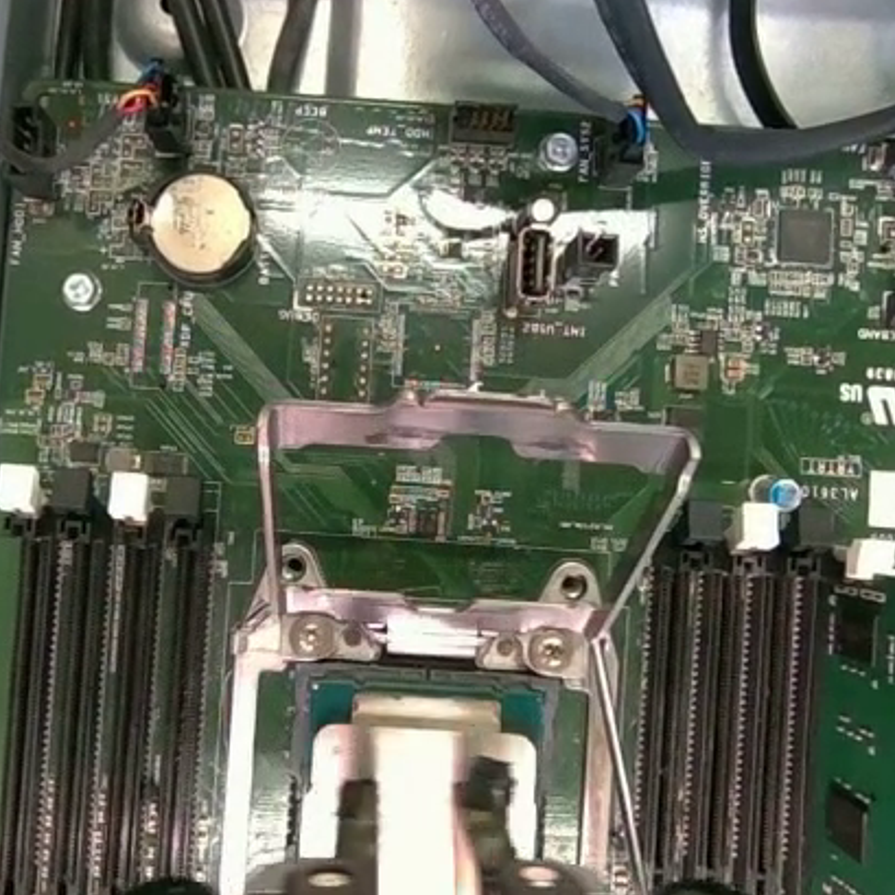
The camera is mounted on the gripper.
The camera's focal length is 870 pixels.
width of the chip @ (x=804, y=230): 0.011 meters.
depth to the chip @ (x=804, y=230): 0.177 meters.
